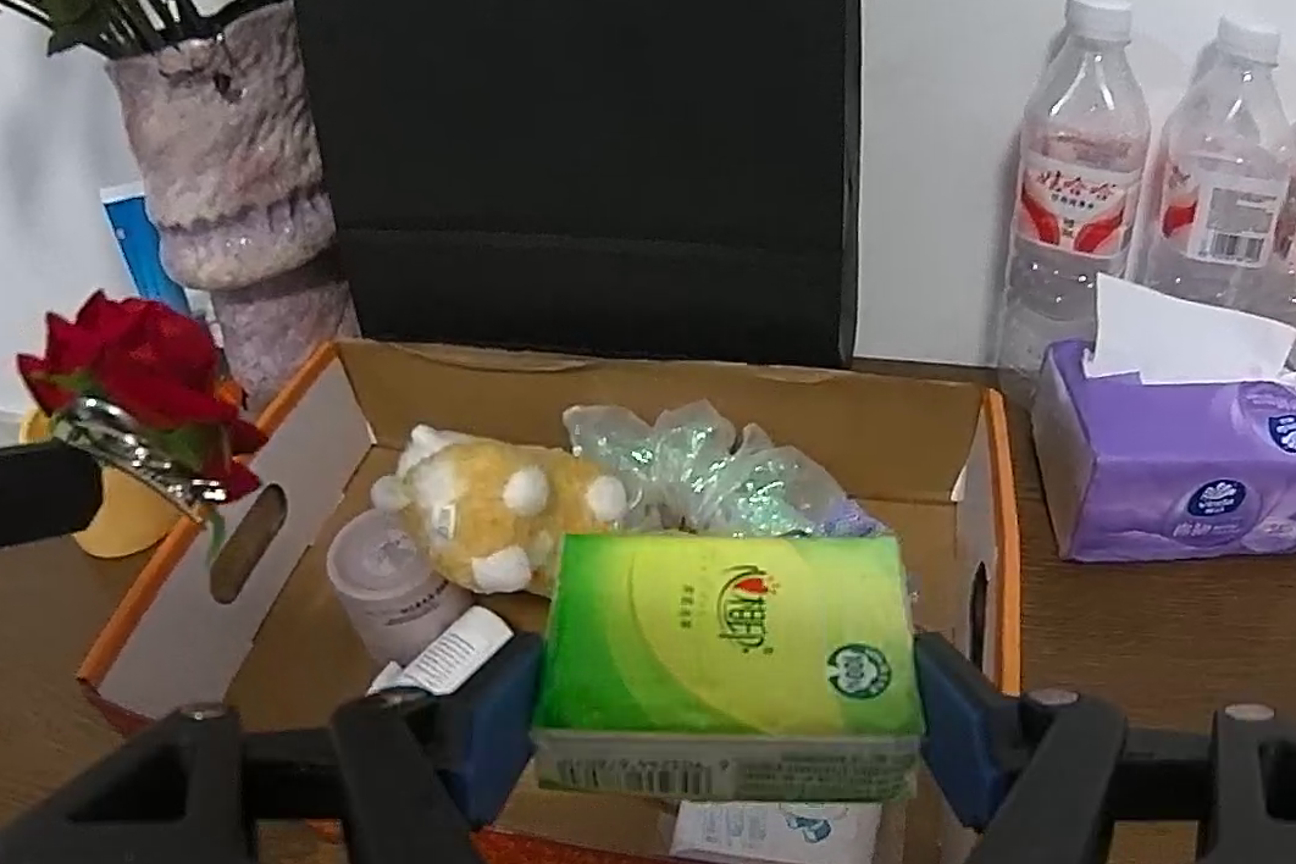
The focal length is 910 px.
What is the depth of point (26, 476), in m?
0.144
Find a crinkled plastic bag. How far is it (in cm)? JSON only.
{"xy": [714, 469], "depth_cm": 38.1}
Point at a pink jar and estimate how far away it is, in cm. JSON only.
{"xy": [393, 577], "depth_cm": 34.1}
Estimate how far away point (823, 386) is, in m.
0.396
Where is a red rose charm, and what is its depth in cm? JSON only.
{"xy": [142, 376], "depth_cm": 15.5}
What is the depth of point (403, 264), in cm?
42.4
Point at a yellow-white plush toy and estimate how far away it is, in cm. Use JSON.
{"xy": [482, 498], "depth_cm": 31.4}
